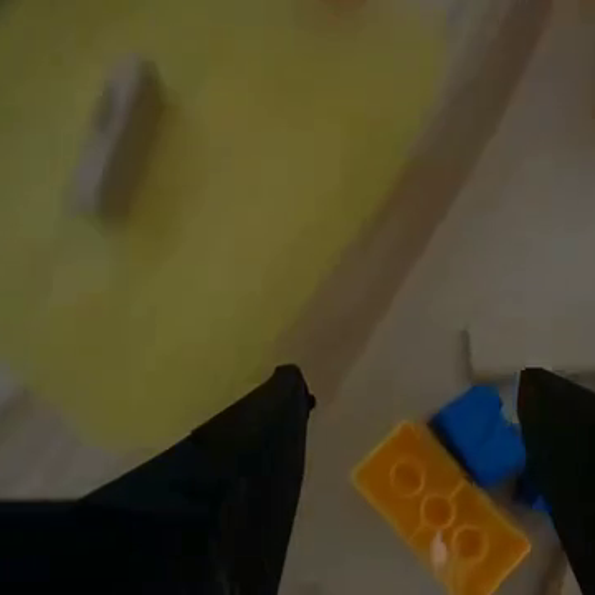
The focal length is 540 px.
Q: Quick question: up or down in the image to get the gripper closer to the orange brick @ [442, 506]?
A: down
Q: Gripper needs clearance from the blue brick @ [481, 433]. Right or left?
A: left
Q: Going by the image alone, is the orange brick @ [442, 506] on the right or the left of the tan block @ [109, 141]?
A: right
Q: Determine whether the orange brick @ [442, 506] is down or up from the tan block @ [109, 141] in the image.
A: down
